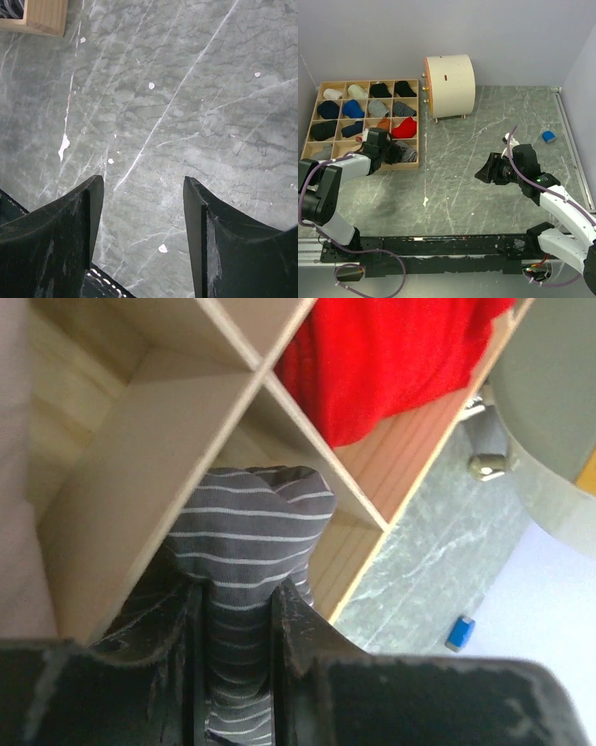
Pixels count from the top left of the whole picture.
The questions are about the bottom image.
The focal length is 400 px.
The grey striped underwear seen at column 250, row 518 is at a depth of 106 mm.
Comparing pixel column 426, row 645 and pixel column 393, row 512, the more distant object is pixel column 426, row 645.
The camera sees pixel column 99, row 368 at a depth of 107 mm.
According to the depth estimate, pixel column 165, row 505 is 90 mm from the camera.
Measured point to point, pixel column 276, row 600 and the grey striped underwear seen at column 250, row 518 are 23 mm apart.
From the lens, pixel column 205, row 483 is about 104 mm away.
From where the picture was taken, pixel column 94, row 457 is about 109 mm away.
